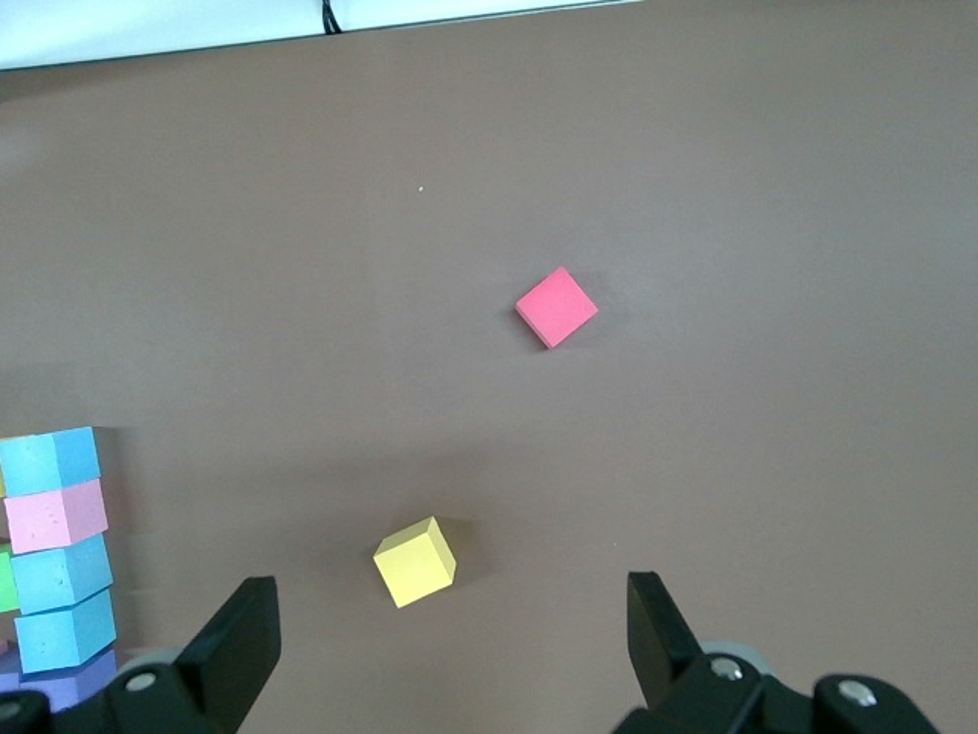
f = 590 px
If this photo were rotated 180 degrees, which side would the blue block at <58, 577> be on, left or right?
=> right
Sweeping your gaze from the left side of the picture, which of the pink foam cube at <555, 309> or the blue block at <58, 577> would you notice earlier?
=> the blue block
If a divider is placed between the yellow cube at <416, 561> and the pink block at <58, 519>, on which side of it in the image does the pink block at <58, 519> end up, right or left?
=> left
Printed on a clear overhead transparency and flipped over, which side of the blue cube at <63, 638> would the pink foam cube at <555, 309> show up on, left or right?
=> left
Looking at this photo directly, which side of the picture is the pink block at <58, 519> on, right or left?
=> left
